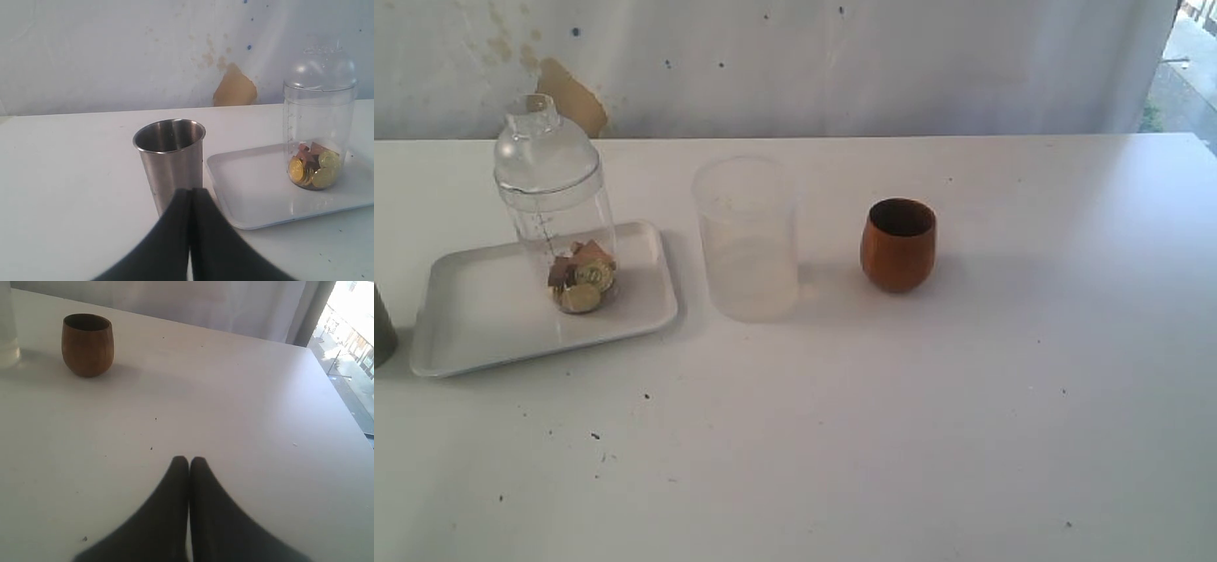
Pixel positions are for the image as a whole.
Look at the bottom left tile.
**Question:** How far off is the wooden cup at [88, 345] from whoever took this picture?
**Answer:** 16.0 in

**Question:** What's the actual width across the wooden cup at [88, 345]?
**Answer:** 3.0 in

